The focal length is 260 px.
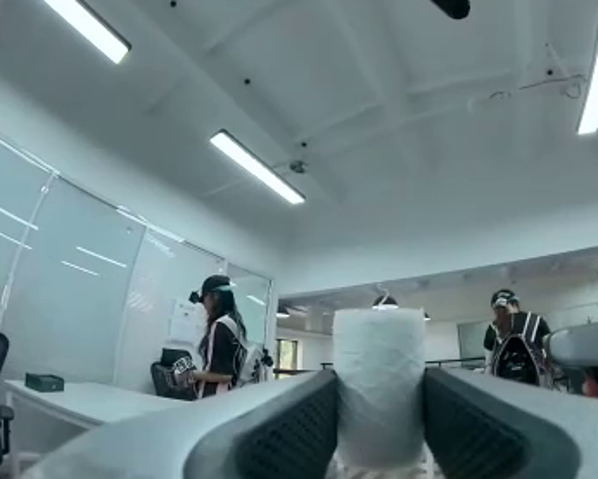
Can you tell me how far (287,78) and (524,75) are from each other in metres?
2.372

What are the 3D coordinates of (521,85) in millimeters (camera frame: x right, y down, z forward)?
(2126, -1617, 1772)

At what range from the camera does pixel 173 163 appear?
298.1 centimetres

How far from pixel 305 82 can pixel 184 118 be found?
4.690 feet

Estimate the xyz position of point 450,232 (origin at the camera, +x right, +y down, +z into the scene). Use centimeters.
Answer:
(176.2, -8.4, 271.6)

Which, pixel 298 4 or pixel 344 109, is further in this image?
pixel 344 109

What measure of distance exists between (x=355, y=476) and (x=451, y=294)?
459.2 cm

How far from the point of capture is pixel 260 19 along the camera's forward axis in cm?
192.2

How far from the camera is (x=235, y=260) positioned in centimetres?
347.7

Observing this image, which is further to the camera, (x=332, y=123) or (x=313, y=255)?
(x=313, y=255)

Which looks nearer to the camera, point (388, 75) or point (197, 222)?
point (388, 75)

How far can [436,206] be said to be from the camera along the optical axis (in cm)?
295.5

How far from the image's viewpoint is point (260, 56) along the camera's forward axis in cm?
224.1

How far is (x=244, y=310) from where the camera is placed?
11.221ft

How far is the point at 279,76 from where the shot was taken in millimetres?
2419

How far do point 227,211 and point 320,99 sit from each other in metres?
1.834

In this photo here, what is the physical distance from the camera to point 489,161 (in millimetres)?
2715

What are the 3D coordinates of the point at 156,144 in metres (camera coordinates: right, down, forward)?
(-1.627, -1.034, 2.822)

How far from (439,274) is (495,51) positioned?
2.418 meters

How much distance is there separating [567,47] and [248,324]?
4.713 metres

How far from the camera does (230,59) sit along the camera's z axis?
2299 millimetres
